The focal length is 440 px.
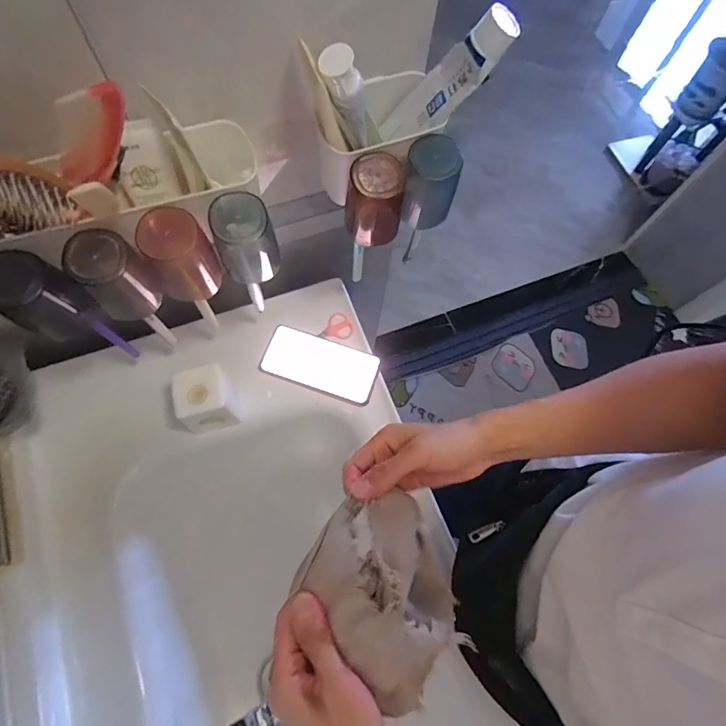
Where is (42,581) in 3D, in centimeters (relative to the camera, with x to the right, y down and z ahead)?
(-37.9, 25.9, 51.8)

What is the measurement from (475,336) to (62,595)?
4.218ft

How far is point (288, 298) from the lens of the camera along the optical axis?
658 mm

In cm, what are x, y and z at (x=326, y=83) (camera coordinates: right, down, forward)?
(-3.0, -23.6, 36.8)

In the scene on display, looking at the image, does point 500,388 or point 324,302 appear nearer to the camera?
point 324,302

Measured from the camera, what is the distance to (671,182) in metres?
1.689

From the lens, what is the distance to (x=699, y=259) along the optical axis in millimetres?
1458

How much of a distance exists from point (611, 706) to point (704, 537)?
0.471ft

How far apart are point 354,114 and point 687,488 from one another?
15.36 inches

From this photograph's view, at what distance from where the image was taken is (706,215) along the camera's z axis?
1353 mm

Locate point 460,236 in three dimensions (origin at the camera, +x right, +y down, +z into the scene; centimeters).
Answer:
(36.5, -47.3, 163.9)

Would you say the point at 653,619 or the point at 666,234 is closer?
the point at 653,619

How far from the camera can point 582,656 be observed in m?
0.332

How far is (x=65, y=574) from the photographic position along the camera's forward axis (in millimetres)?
542

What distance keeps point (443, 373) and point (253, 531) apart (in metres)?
0.935

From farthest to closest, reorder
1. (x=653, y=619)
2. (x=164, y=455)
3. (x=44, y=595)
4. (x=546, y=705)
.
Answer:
(x=164, y=455) > (x=44, y=595) > (x=546, y=705) > (x=653, y=619)

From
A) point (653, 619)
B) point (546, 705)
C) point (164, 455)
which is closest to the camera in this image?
point (653, 619)

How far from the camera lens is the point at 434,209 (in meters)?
0.490

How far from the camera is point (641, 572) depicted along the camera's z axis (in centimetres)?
28.2

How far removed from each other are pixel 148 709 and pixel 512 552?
44.6cm

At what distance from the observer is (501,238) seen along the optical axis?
5.431 ft

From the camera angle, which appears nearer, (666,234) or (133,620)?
(133,620)

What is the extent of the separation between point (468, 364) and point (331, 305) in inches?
36.21
